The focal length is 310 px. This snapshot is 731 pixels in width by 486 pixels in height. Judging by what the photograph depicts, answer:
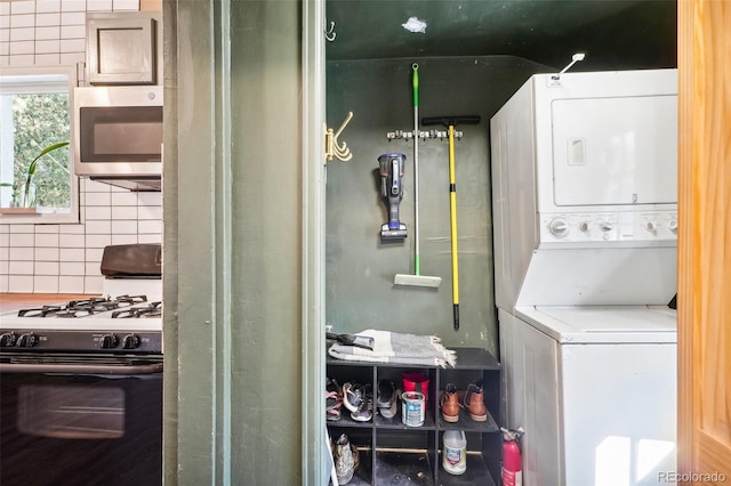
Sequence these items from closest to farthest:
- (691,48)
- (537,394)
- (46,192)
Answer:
(691,48) < (537,394) < (46,192)

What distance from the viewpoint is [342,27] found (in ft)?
4.93

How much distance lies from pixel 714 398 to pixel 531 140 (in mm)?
1031

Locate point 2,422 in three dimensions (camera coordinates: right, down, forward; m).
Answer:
(-1.24, 0.62, 1.05)

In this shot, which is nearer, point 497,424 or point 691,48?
point 691,48

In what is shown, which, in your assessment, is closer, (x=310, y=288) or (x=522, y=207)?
(x=310, y=288)

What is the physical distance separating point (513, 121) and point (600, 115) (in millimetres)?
333

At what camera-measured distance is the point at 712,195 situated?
48 cm

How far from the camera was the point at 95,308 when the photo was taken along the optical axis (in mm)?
1302

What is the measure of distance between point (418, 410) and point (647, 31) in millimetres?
2097

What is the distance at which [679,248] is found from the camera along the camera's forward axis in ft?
1.74

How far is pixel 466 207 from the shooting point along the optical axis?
70.4 inches

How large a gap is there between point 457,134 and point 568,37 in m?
0.67

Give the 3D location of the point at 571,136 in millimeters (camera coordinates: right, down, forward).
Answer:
(821, -426, 1223)

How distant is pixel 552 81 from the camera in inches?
48.3

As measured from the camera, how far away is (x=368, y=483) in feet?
4.86

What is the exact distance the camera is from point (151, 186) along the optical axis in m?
1.64

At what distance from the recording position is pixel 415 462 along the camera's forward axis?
1629 mm

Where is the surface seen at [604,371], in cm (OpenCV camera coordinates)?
(80, 43, 102)

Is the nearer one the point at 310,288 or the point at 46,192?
the point at 310,288

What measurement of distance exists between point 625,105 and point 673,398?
3.52 feet

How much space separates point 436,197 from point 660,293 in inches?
42.6

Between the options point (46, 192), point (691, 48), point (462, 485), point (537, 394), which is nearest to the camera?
point (691, 48)
